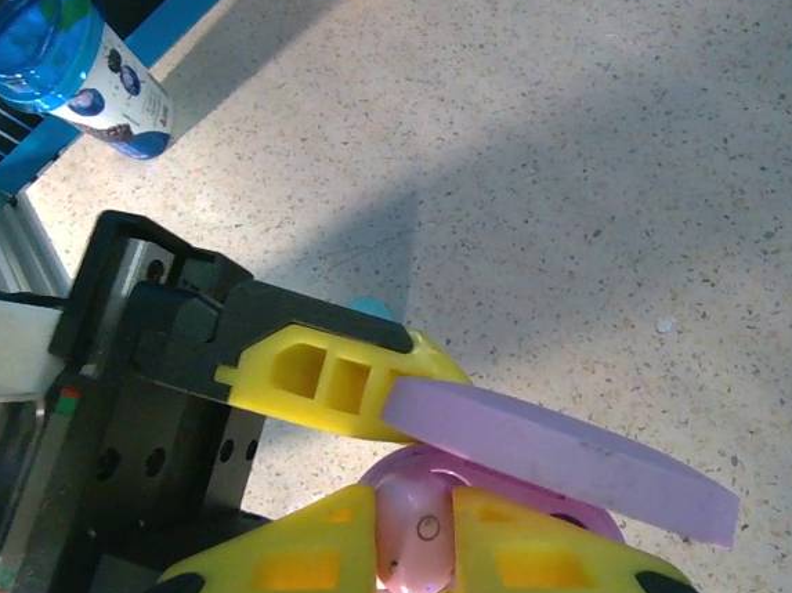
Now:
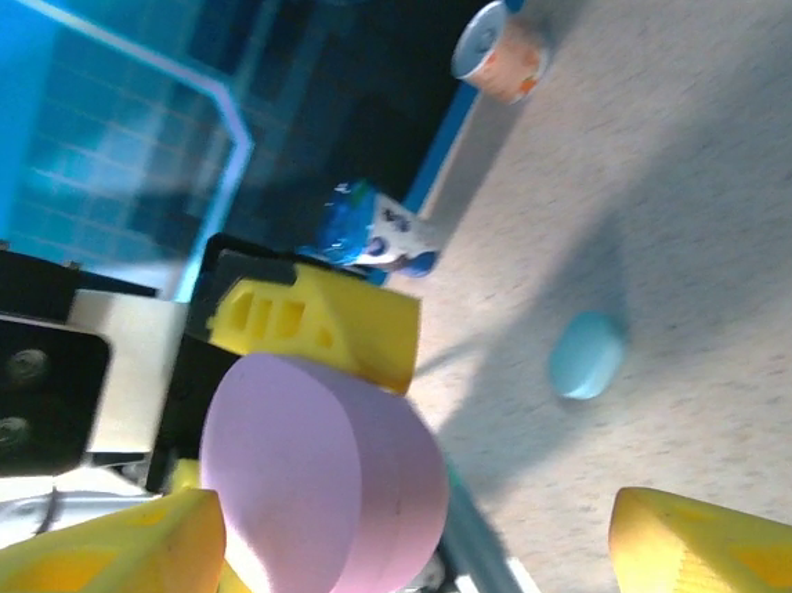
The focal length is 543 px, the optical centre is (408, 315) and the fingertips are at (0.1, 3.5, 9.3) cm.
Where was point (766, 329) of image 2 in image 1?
[538, 374]
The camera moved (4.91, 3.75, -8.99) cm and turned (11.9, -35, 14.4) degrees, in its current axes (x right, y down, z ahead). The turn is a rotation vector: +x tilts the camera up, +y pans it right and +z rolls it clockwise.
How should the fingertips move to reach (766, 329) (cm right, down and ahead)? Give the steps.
In image 1: (538, 374)
Lens distortion: small
Without the rotation = (538, 374) rotated by (-11.9, 35, -14.4) degrees = (1081, 442)
Parallax in x = 1081 - 766 = 315 px
Pixels from centre = 1081 - 408 = 673 px
Depth = (focal length × move right - pixels from centre × move ahead) / parallax = (543 × 4.91 - 673 × (-8.99)) / 315 = (2666.13 - (-6050.27)) / 315 = 8716.4 / 315 = 27.7 cm
Right of the camera ≈ 18.5 cm
Down from the camera ≈ 0.7 cm
Offset = (right, down, depth) - fingertips = (18.5, 0.7, 27.7) - (0.1, 3.5, 9.3) = (18.4, -2.8, 18.4) cm
Would the fingertips close on that exact spot? no
